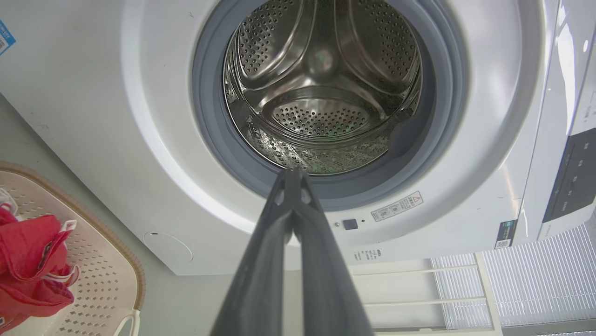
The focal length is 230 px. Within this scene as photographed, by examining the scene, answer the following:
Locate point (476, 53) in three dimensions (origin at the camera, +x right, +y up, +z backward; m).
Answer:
(0.195, 0.118, -0.243)

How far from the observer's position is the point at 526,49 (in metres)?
0.224

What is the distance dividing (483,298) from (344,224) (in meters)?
2.018

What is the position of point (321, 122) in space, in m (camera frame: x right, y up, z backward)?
(0.080, 0.126, -0.731)

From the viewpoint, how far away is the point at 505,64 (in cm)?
24.1

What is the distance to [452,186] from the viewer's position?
0.334 metres

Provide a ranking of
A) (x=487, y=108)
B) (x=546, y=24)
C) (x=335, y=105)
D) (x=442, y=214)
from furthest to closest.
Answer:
1. (x=335, y=105)
2. (x=442, y=214)
3. (x=487, y=108)
4. (x=546, y=24)

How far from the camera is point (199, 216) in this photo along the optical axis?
420mm

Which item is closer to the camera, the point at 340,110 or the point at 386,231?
the point at 386,231

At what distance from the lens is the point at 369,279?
78.20 inches

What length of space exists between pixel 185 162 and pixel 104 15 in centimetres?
21.4

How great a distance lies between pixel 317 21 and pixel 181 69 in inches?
15.90

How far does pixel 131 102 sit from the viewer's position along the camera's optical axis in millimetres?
310

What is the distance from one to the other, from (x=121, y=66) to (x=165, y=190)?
7.96 inches

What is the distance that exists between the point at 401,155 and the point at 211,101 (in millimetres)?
296

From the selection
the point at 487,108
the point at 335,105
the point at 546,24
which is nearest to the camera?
the point at 546,24

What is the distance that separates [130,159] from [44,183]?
0.107 meters

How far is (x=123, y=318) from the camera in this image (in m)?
0.343

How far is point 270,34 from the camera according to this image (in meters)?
0.606

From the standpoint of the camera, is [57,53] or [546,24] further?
[57,53]

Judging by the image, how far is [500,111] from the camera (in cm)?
26.8

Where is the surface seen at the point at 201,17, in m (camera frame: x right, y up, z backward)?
(-0.109, 0.166, -0.260)

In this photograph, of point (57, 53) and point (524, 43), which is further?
point (57, 53)
